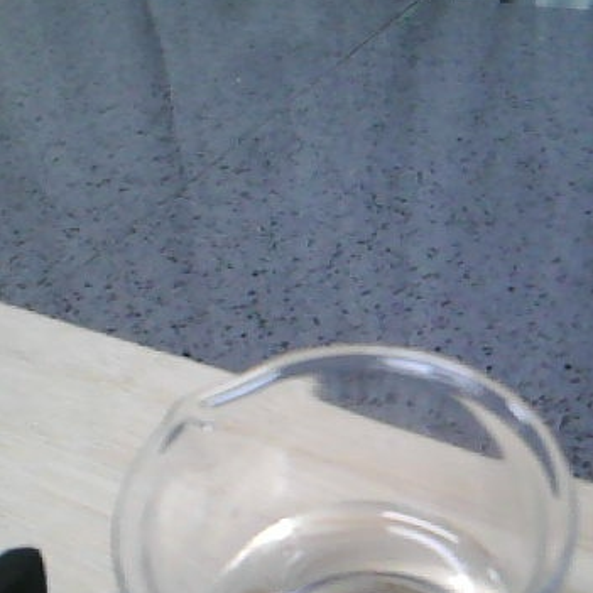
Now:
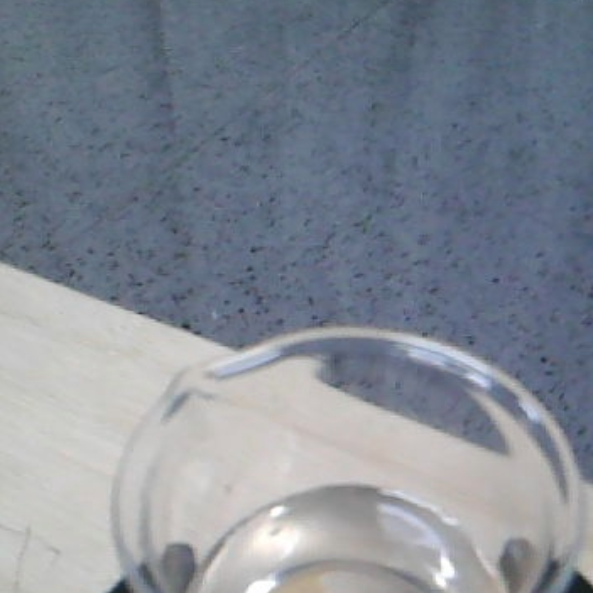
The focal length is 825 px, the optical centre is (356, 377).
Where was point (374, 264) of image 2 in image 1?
[381, 280]
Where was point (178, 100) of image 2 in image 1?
[176, 133]
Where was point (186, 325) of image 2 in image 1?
[187, 353]
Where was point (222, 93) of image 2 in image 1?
[221, 124]
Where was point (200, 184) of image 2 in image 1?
[199, 213]
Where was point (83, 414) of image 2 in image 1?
[74, 448]
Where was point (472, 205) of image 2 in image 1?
[482, 215]
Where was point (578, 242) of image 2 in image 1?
out of view
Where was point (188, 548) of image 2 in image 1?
moved
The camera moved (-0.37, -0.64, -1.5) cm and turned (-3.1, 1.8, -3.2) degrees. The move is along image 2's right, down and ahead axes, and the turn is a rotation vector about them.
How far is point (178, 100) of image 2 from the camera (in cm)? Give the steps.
Same point in image 1: (176, 133)
Lens distortion: small
Corrected for the turn = (176, 133) rotated by (3.1, -1.8, 3.2) degrees = (161, 71)
Shift in y = 71 - 100 = -29 px
Pixels from centre = 71 - 377 = -306 px
Depth = (focal length · move down - pixels from centre · move ahead) / shift = (825 · (-0.64) - (-306) · (-1.5)) / (-29) = (-528 - 459) / (-29) = -987 / (-29) = 34.0 cm
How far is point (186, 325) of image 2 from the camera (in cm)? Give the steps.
Same point in image 1: (187, 353)
Lens distortion: small
Corrected for the turn = (187, 353) rotated by (3.1, -1.8, 3.2) degrees = (162, 298)
Shift in y = 298 - 325 = -27 px
Pixels from centre = 298 - 377 = -79 px
Depth = (focal length · move down - pixels from centre · move ahead) / shift = (825 · (-0.64) - (-79) · (-1.5)) / (-27) = (-528 - 118.5) / (-27) = -646.5 / (-27) = 23.9 cm
